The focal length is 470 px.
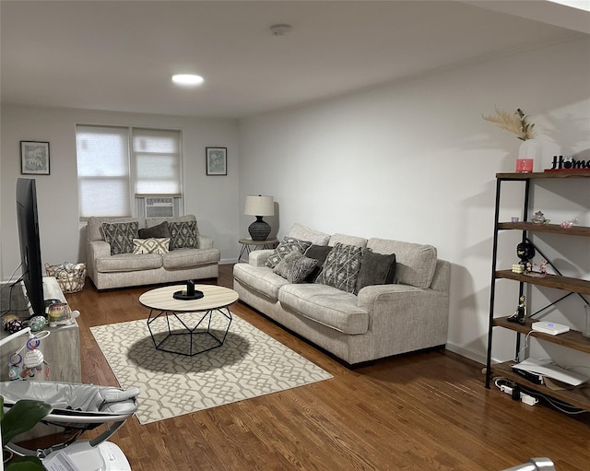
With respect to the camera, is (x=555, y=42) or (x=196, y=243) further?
(x=196, y=243)

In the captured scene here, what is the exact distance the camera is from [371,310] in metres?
3.65

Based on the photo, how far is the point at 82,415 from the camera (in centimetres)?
212

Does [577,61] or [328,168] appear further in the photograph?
[328,168]

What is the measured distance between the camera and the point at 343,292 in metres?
4.27

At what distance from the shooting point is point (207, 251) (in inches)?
260

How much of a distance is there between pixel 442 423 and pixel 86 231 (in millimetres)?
5643

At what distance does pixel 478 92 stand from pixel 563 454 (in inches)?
102

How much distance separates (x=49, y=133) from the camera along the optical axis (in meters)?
6.46

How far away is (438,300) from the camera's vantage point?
13.1 ft

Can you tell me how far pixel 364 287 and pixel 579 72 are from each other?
85.7 inches

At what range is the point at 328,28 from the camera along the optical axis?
9.53ft

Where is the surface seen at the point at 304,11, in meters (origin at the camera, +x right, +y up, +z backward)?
(0.05, 1.24, -2.63)

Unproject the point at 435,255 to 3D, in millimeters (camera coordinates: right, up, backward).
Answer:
(1192, -172, -4023)

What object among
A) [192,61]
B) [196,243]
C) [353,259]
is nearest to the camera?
[192,61]

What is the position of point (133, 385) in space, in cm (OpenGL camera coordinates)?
(-113, -105, -333)

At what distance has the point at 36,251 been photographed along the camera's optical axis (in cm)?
255

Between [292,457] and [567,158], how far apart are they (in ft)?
7.91

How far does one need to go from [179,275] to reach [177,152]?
2.14 metres

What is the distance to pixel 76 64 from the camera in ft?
12.8

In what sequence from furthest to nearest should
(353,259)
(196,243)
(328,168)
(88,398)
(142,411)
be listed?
(196,243) → (328,168) → (353,259) → (142,411) → (88,398)

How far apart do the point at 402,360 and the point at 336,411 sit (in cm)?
107

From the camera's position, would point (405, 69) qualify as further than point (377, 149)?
No
